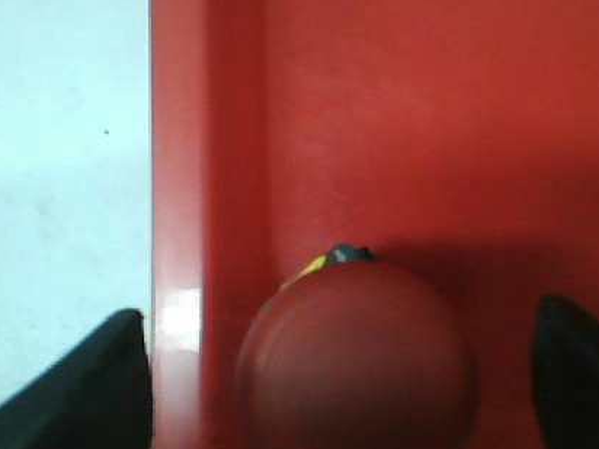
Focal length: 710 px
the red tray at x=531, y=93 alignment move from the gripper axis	5 cm right and 2 cm up
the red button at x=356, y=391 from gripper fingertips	1 cm
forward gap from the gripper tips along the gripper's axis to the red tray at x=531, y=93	9 cm
